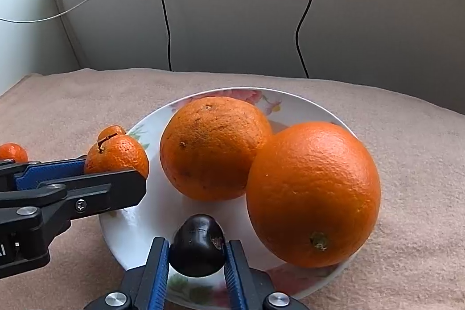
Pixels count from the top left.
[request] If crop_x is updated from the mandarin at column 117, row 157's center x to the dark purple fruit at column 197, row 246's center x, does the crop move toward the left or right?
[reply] right
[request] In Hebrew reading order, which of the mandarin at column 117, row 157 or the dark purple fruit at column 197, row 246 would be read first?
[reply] the dark purple fruit
